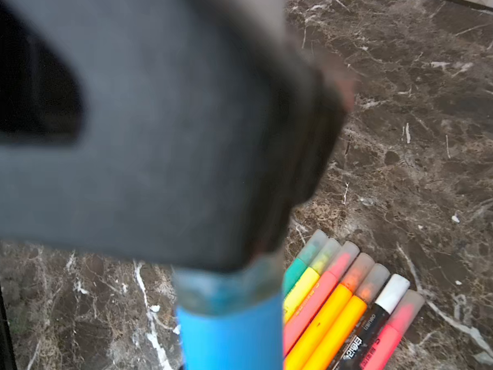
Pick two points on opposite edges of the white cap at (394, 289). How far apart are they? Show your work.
Real size ~ 3.1 cm
Endpoints: (382, 308), (403, 277)
Size in pixels = sqrt((403 - 382)**2 + (308 - 277)**2) = 37 px
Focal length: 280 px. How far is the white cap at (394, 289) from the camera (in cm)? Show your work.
Distance = focal length * real size / size in pixels = 280 * 3.1 / 37 = 23.5 cm
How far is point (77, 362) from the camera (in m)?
0.317
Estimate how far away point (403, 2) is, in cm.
39.2
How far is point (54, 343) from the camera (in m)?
0.336
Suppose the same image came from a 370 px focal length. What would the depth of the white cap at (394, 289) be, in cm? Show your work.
Distance = focal length * real size / size in pixels = 370 * 3.1 / 37 = 31.0 cm
